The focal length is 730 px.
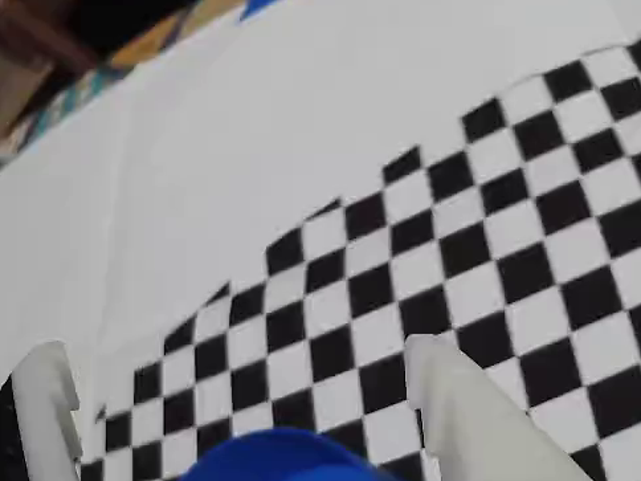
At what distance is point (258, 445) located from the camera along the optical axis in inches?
9.50

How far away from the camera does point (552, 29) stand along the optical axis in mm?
306

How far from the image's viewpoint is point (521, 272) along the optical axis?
0.253 meters

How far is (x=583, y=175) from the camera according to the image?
0.259 m

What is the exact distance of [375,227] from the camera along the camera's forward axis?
30.6 centimetres

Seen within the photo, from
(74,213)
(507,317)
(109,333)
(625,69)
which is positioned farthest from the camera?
(74,213)

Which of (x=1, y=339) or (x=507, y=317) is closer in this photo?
(x=507, y=317)

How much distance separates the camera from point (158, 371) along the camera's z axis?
337mm

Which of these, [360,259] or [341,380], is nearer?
[341,380]

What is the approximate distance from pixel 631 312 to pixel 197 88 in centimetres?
31.6

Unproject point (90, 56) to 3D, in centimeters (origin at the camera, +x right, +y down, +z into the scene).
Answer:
(-22.6, -17.9, 65.8)

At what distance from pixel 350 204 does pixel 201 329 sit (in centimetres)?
9.0

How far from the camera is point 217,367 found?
0.315m

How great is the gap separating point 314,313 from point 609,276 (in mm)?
123

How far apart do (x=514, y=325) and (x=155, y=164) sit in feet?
0.858

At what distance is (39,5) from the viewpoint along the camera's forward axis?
2.047 ft

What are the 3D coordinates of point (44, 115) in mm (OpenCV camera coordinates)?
(-241, -107, 582)

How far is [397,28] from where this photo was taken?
36.7 centimetres

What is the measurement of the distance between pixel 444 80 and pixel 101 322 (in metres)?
0.222

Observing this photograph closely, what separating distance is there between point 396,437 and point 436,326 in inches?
1.72

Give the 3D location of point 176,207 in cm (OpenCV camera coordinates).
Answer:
(-7.9, -1.8, 39.6)

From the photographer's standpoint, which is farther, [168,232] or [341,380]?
[168,232]

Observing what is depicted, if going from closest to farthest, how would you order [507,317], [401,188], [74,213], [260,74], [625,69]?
[507,317]
[625,69]
[401,188]
[260,74]
[74,213]
